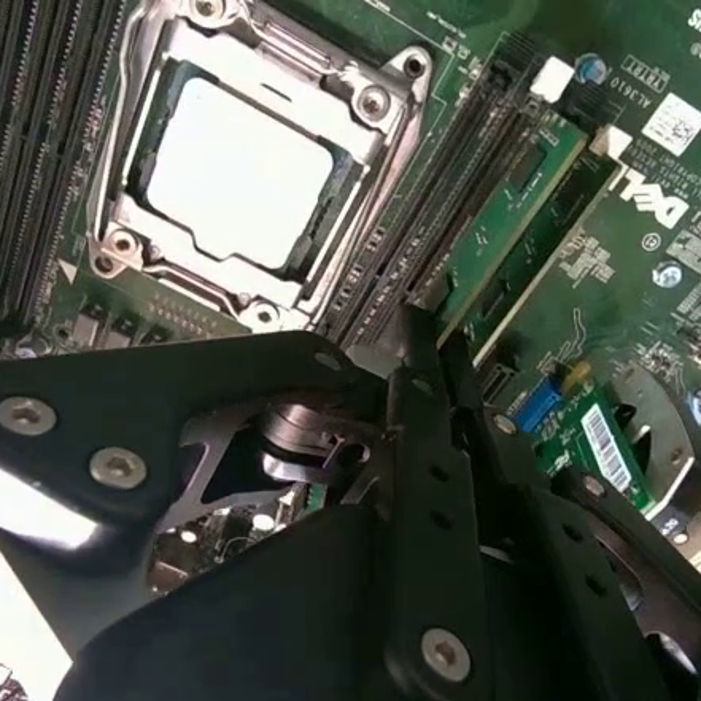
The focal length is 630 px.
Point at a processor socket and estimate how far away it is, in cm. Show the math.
Pixel: (259, 143)
Edge pixels: (113, 127), (383, 201)
Size in pixels = sqrt((383 - 113)**2 + (201 - 127)**2) = 280 px
Physical size ~ 7.6 cm
Distance = focal length * physical size / size in pixels = 630 * 7.6 / 280 = 17.1 cm
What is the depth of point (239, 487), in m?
0.106
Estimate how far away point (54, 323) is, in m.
0.207
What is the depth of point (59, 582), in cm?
7.0
